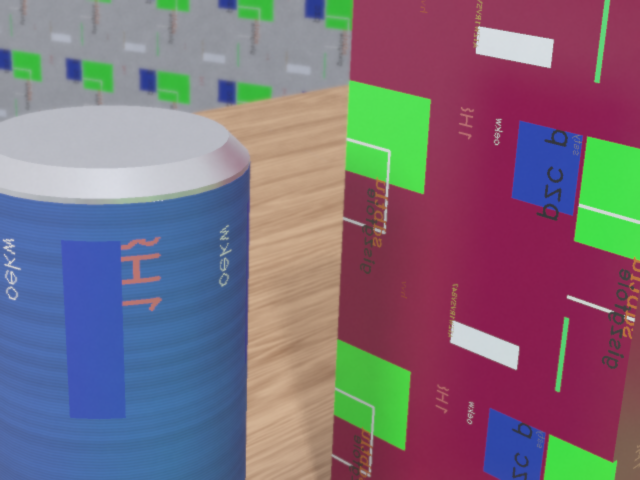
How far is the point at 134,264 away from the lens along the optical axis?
7.29 inches

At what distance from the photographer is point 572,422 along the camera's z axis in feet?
0.794

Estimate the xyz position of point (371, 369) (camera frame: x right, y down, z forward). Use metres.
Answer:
(0.013, 0.034, 0.284)

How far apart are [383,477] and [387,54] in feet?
0.370

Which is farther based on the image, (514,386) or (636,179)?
(514,386)

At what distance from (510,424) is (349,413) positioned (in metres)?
0.054

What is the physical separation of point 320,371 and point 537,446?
163 mm

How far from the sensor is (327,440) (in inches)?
14.16

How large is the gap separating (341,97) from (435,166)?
1.924 feet

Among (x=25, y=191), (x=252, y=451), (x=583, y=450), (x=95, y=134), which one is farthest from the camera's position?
(x=252, y=451)

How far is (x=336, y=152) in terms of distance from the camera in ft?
2.254

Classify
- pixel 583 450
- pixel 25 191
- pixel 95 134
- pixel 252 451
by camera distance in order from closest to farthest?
pixel 25 191
pixel 95 134
pixel 583 450
pixel 252 451

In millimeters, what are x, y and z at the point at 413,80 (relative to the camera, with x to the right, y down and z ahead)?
(22, -37, 252)

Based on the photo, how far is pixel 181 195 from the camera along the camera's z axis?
0.185 meters

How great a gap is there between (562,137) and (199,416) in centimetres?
9.5

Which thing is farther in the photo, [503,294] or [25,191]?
[503,294]

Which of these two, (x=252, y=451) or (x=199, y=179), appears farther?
(x=252, y=451)

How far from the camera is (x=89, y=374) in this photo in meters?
0.191

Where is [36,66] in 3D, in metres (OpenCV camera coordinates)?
(-0.822, -0.503, 3.144)

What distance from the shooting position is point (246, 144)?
0.697 metres

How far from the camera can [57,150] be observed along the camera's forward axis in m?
0.191

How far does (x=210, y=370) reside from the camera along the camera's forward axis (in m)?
0.202

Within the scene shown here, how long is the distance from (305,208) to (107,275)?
15.70 inches
